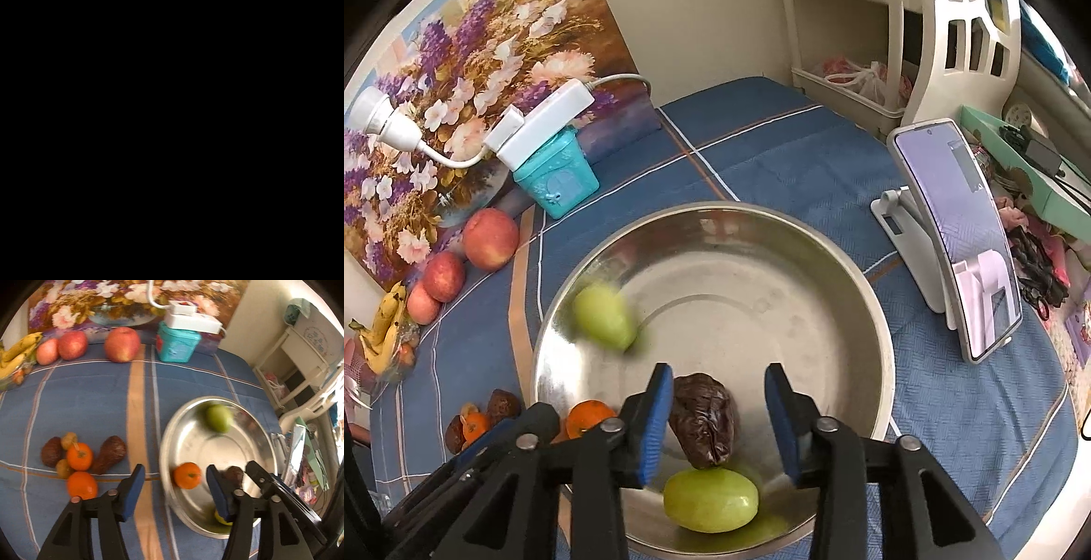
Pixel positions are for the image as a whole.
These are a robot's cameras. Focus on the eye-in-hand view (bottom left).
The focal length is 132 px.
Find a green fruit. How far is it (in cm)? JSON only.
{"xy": [218, 419], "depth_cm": 20.3}
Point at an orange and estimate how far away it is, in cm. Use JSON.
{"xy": [187, 478], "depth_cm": 15.1}
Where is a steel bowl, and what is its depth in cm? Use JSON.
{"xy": [185, 435], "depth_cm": 19.7}
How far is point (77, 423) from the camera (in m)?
0.156
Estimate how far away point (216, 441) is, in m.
0.215
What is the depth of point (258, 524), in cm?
17.2
